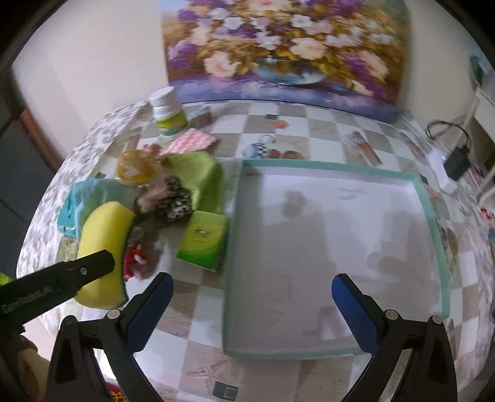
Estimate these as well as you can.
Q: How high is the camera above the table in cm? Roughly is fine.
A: 21
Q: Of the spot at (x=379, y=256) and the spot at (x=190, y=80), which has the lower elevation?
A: spot at (x=379, y=256)
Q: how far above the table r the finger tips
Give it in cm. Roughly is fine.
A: 8
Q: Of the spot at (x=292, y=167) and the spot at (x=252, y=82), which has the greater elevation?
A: spot at (x=252, y=82)
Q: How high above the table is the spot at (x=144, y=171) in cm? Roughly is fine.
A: 9
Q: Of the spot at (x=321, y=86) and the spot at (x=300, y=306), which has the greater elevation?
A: spot at (x=321, y=86)
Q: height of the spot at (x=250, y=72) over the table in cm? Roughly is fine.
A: 7
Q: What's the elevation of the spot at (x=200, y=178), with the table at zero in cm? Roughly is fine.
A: 4
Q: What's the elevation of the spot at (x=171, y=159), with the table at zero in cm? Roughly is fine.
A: 5
